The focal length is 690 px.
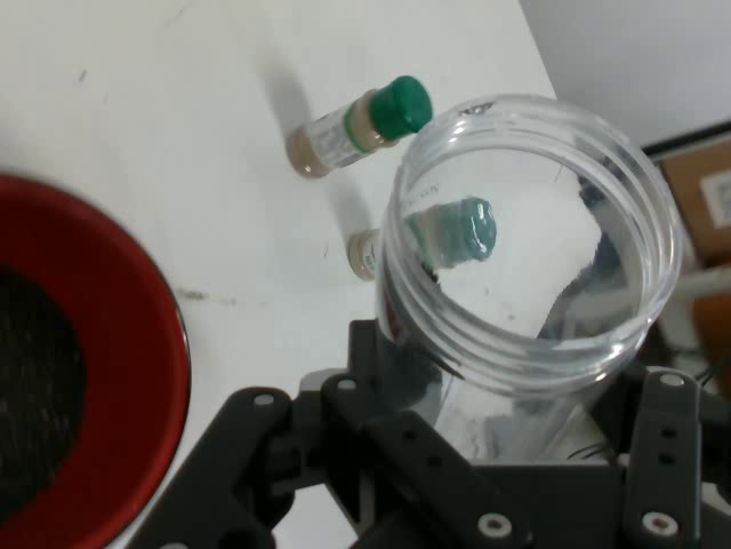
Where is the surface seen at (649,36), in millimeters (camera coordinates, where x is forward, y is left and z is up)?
(993, -403, 339)

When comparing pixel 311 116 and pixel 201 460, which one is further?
pixel 311 116

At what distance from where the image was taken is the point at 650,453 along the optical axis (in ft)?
0.380

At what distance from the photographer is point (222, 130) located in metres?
0.436

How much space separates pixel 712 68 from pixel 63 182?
961 millimetres

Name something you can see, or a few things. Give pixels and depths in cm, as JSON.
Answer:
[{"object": "red bowl", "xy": [127, 390], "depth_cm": 32.1}]

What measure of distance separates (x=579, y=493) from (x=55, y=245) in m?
0.259

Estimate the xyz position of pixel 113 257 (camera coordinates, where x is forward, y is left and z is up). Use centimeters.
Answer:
(30.8, 11.2, 0.7)

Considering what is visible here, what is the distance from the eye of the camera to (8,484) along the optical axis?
0.961ft

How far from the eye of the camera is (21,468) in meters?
0.299

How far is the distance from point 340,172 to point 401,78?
11.0 cm

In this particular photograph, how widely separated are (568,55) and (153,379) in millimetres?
912

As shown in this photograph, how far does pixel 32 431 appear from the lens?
1.002 ft

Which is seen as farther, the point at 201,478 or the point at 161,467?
the point at 161,467

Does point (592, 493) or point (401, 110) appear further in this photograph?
point (401, 110)

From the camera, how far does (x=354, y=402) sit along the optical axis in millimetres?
137

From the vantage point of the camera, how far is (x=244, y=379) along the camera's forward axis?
41.3 centimetres

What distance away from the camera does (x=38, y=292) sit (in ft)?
1.037
